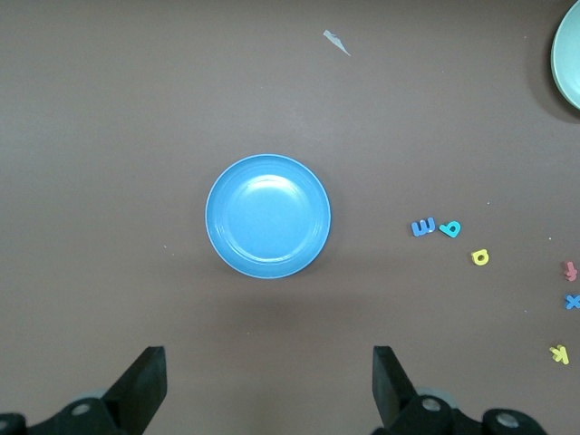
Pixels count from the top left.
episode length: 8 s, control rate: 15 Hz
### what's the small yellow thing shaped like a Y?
It's a small letter Y piece.

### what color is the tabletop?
It's a grayish brown.

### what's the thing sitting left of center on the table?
a plate

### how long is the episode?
8 s

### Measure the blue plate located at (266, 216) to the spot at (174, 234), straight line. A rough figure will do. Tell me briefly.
Straight line: 16 cm.

